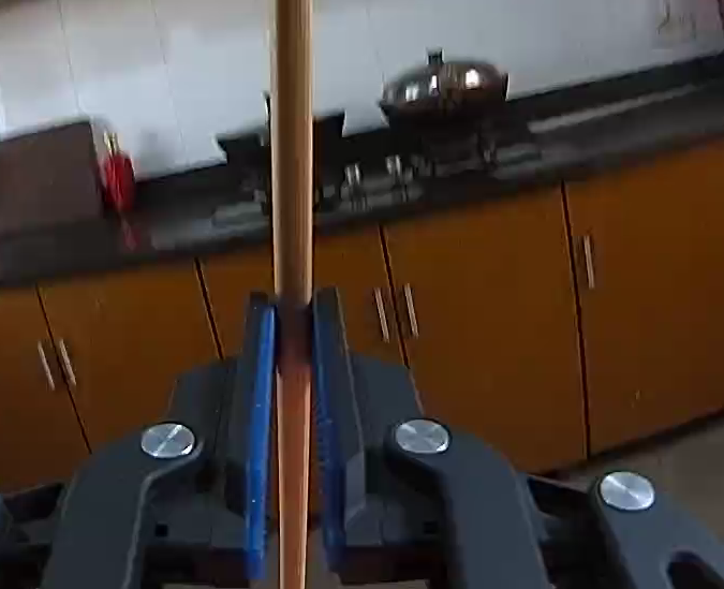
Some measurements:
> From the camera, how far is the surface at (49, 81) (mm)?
Its depth is about 1772 millimeters.
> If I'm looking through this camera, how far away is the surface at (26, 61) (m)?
I'd say 1.754 meters.
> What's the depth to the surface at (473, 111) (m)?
It's 1.456 meters away.
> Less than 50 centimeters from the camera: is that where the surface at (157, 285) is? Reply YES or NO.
NO
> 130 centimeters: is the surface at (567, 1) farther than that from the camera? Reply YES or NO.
YES
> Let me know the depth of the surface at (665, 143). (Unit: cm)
126.8 centimeters or so.
